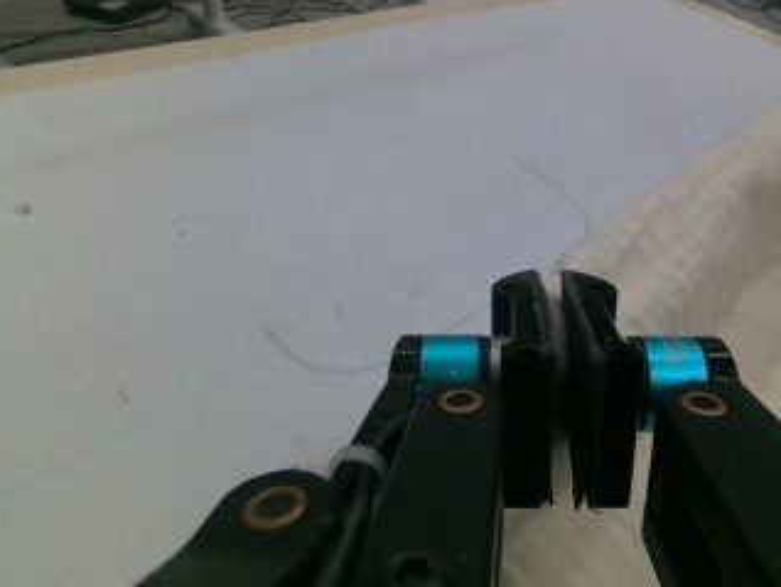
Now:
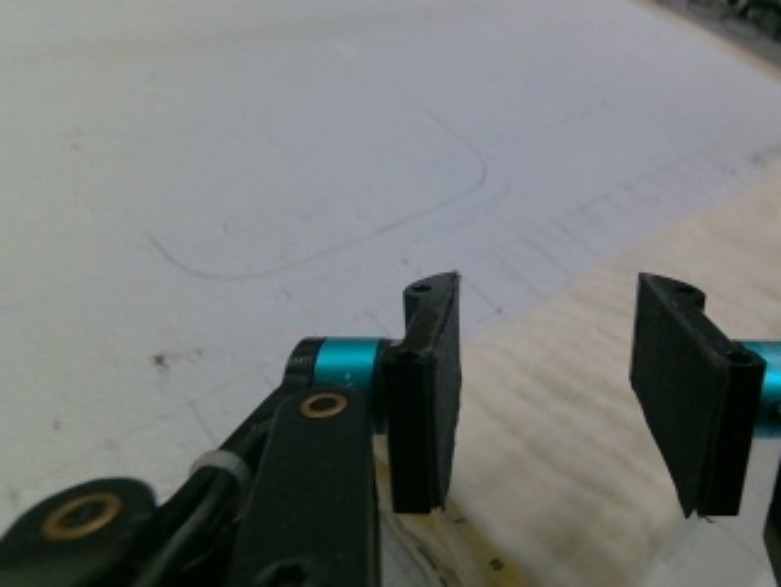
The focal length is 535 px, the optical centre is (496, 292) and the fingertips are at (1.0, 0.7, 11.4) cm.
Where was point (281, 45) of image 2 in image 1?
[361, 100]
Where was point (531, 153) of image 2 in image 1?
[628, 195]
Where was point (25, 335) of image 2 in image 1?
[160, 453]
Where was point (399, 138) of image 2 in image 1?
[492, 192]
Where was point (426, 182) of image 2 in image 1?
[528, 240]
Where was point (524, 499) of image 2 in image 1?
out of view
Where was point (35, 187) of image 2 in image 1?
[151, 282]
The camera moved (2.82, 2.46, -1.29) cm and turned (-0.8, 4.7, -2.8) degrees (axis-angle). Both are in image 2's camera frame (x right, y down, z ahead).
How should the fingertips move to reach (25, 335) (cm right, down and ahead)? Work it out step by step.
In image 1: (160, 453)
Lens distortion: small
Corrected for the turn = (160, 453) rotated by (0.8, -4.7, 2.8) degrees = (89, 435)
Shift in y = 435 − 335 = 100 px
Pixels from centre = 435 − 292 = 143 px
Depth = (focal length × move down − pixels from centre × move ahead) / shift = (535 × 2.46 − 143 × (-1.29)) / 100 = (1316.1 − (-184.47)) / 100 = 1500.57 / 100 = 15.0 cm
Right of the camera ≈ -13.4 cm
Down from the camera ≈ 1.2 cm
Offset = (right, down, depth) − fingertips = (-13.4, 1.2, 15.0) − (1.0, 0.7, 11.4) = (-14.4, 0.5, 3.6) cm
Is that point where the fingertips would close? no
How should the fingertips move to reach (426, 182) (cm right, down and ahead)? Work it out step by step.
In image 1: (528, 240)
Lens distortion: small
Corrected for the turn = (528, 240) rotated by (0.8, -4.7, 2.8) degrees = (487, 233)
Shift in x = 487 − 426 = 61 px
Pixels from centre = 487 − 496 = -9 px
Depth = (focal length × move right − pixels from centre × move ahead) / shift = (535 × 2.82 − (-9) × (-1.29)) / 61 = (1508.7 − 11.61) / 61 = 1497.09 / 61 = 24.5 cm
Right of the camera = (x − centre x) × depth / focal length = (426 − 496) × 24.5 / 535 = -3.2 cm
Down from the camera = (y − centre y) × depth / focal length = (182 − 292) × 24.5 / 535 = -5.0 cm
Offset = (right, down, depth) − fingertips = (-3.2, -5.0, 24.5) − (1.0, 0.7, 11.4) = (-4.2, -5.7, 13.1) cm
Is that point where the fingertips would close? no
